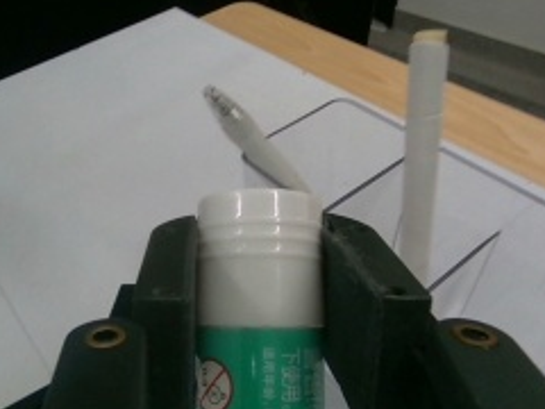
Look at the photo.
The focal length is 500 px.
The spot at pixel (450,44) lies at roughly 68.6 inches from the camera.
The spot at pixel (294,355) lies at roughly 3.0 inches from the camera.
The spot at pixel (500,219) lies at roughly 7.7 inches from the camera.
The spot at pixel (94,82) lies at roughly 17.2 inches from the camera.
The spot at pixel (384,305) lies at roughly 2.7 inches from the camera.
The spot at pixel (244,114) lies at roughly 7.3 inches from the camera.
